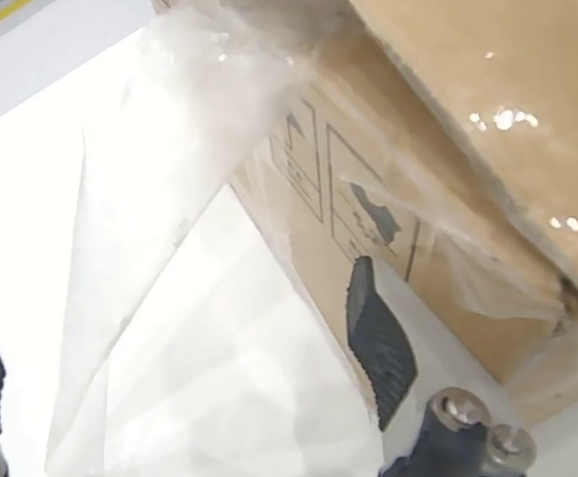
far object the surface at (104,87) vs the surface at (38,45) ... The surface at (38,45).
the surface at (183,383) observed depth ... 234 millimetres.
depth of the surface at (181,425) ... 223 millimetres.
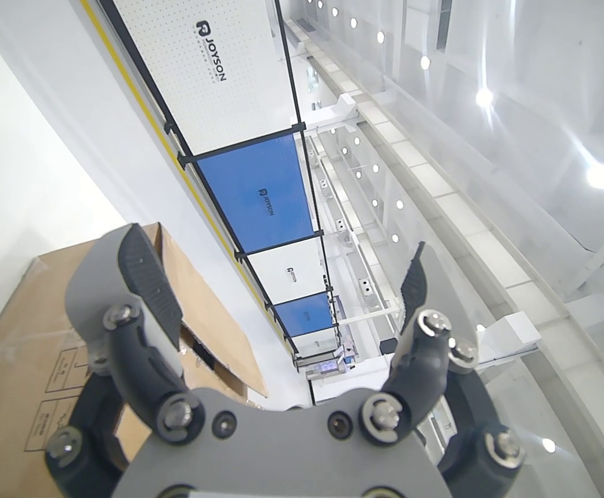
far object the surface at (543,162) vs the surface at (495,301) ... The surface at (495,301).
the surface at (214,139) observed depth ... 2299 millimetres.
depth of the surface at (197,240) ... 2356 millimetres.
